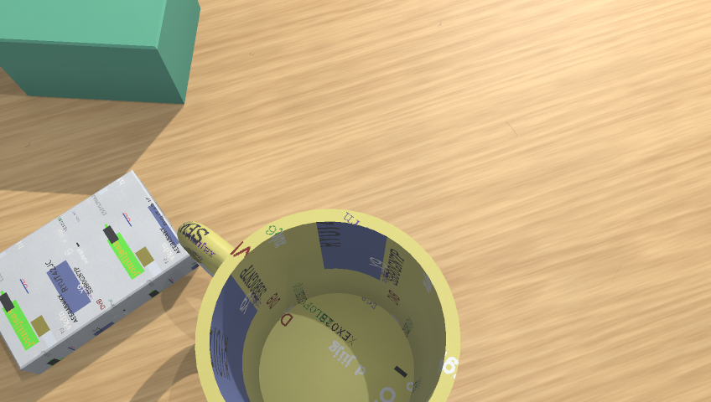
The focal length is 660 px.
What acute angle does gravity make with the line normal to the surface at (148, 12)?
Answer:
About 0 deg
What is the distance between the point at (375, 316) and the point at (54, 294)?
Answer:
About 15.0 cm
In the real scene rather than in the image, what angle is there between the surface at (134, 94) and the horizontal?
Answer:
About 90 deg
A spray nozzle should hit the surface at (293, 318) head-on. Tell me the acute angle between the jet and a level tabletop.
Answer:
About 90 deg
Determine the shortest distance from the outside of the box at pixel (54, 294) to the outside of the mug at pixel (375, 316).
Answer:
About 1.9 cm
